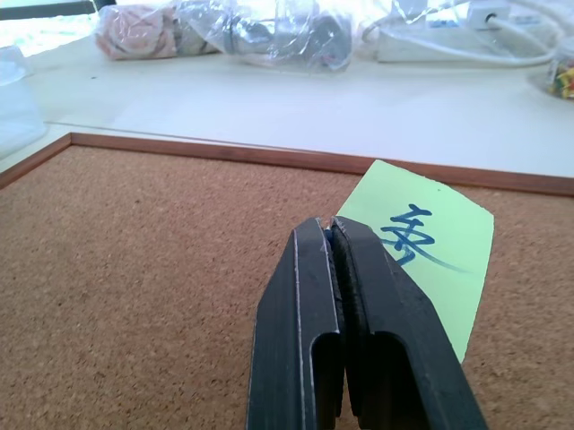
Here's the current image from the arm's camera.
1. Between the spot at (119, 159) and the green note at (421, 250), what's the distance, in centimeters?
Approx. 23.9 cm
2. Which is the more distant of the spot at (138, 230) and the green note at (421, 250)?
The spot at (138, 230)
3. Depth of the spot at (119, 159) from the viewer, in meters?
Approx. 0.274 m
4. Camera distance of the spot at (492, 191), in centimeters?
Approx. 20.1 cm
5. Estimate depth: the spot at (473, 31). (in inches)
Approx. 14.2 in
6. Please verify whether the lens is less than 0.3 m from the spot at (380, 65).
Nope
